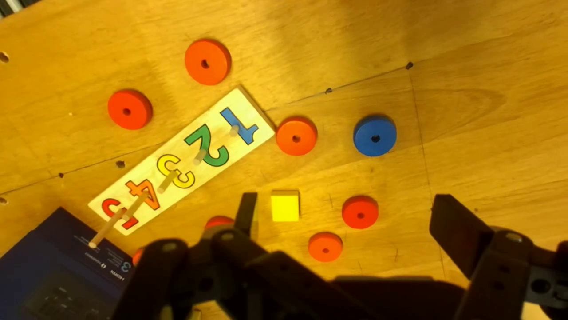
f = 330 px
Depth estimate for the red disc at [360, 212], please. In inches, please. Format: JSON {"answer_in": 13.0}
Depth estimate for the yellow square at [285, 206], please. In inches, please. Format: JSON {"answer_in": 13.1}
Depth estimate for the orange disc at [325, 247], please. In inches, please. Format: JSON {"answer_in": 14.1}
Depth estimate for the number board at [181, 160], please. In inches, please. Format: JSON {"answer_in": 12.3}
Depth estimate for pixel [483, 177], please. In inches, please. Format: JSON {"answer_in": 12.3}
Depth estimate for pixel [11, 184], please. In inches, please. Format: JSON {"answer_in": 14.1}
